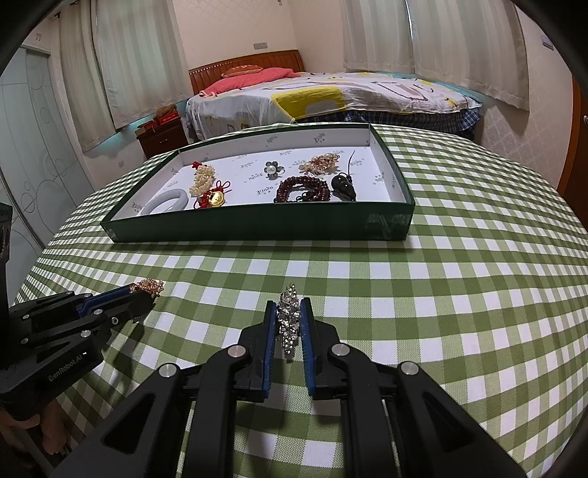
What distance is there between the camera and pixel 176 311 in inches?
5.66

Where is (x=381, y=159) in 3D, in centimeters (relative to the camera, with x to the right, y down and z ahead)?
(10.6, -10.4, 22.2)

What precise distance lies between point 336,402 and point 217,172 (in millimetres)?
305

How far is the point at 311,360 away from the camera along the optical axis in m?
0.07

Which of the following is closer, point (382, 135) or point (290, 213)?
point (290, 213)

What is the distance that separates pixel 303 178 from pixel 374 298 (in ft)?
0.47

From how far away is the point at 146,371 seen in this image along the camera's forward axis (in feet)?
0.37

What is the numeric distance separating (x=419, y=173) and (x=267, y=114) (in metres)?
0.43

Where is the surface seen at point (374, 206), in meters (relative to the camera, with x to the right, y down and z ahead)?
(0.057, -0.030, 0.136)

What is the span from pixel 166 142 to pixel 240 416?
226.5 centimetres

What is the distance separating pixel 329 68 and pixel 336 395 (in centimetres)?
269.2

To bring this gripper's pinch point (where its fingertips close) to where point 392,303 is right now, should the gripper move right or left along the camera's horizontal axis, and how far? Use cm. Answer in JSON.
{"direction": "right", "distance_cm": 6.3}

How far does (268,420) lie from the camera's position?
8.8 cm

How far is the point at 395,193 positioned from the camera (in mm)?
176

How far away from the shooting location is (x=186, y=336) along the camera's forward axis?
12.9 centimetres

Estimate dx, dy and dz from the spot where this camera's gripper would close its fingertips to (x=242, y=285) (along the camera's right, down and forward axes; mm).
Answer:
(-31, -14, 23)

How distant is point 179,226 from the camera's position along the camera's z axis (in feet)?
0.60

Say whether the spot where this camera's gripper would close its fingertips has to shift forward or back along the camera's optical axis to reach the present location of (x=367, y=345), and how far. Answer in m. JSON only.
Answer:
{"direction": "back", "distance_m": 0.021}

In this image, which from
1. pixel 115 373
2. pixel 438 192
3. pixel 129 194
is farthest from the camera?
pixel 129 194

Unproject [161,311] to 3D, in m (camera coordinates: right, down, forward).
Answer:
(-0.093, 0.044, 0.145)

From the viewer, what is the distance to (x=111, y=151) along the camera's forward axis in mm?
1675

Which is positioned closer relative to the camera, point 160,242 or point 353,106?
point 160,242

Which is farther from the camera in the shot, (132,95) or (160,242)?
(132,95)

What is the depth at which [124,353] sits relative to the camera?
0.12m

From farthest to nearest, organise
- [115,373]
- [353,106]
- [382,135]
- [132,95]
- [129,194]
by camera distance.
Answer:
1. [132,95]
2. [353,106]
3. [382,135]
4. [129,194]
5. [115,373]

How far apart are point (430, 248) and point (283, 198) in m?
0.14

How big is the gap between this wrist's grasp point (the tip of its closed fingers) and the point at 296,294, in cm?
1.6
